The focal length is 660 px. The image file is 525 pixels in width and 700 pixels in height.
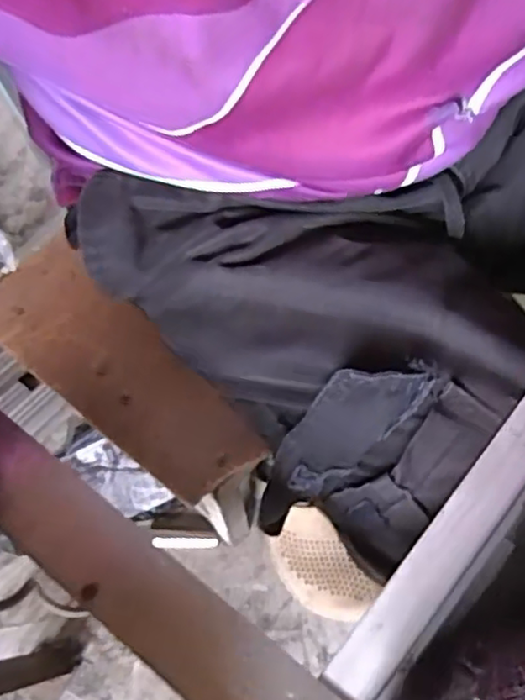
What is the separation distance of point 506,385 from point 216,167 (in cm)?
18.3

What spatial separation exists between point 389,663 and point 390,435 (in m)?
0.11

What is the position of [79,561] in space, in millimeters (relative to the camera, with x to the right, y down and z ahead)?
(-87, 102, 311)

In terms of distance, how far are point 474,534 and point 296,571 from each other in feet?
1.33

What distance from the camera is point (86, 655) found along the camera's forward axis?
0.67 meters

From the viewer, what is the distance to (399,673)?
0.864ft

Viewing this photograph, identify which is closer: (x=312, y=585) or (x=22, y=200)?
(x=312, y=585)

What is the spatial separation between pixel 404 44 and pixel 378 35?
0.55 inches

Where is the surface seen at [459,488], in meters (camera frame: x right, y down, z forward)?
(0.094, 0.066, 0.300)

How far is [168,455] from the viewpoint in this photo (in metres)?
0.53

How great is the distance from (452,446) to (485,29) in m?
0.19

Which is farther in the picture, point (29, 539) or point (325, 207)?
point (325, 207)

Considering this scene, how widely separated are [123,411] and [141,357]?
49 mm

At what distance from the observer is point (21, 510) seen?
0.33 metres

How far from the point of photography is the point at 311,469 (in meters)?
0.35

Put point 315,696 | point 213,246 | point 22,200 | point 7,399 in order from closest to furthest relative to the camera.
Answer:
point 315,696
point 213,246
point 7,399
point 22,200

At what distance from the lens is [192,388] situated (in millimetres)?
549

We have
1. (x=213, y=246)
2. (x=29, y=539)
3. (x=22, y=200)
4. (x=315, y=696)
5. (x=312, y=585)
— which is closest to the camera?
(x=315, y=696)

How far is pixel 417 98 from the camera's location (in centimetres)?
33.0

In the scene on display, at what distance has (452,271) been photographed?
1.165 feet

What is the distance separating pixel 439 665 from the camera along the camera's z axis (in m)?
0.27

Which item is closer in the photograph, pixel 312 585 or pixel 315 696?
pixel 315 696

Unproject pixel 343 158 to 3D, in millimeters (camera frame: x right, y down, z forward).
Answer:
(41, -93, 335)
